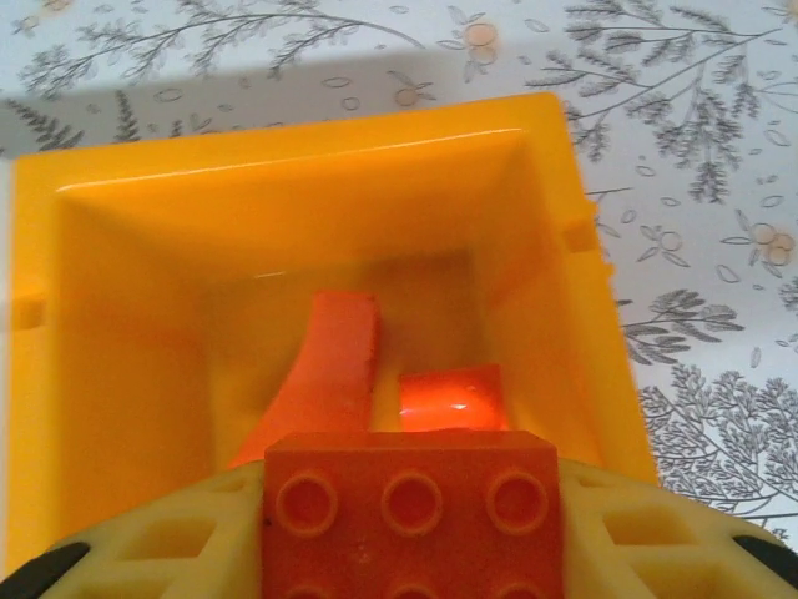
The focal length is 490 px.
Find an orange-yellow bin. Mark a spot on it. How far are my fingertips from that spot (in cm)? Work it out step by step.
Where the fingertips would meet: at (408, 484), depth ≈ 9.3 cm
Orange-yellow bin: at (172, 258), depth ≈ 14.1 cm
Forward = object depth - fingertip depth = 14.1 - 9.3 = 4.8 cm
Right of the fingertips ≈ -6.8 cm
Down from the fingertips ≈ -4.7 cm
Straight-line distance = sqrt(forward^2 + right^2 + down^2) = sqrt(4.8^2 + (-6.8)^2 + (-4.7)^2) = 9.6 cm
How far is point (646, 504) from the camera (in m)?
0.07
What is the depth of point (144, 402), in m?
0.12
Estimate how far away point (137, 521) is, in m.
0.07
